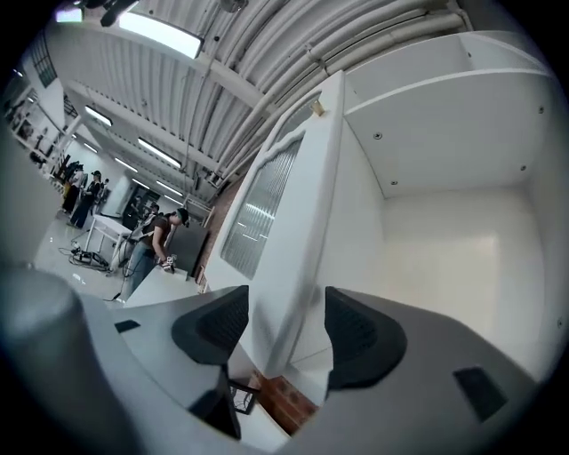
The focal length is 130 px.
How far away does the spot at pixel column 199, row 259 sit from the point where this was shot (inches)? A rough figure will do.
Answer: 77
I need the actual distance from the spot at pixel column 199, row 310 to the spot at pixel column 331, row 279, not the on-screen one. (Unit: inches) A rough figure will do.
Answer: 4
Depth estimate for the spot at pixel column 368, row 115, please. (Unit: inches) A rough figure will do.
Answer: 5
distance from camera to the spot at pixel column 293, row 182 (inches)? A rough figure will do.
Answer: 5
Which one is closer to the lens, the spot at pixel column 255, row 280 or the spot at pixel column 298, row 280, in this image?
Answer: spot at pixel column 298, row 280
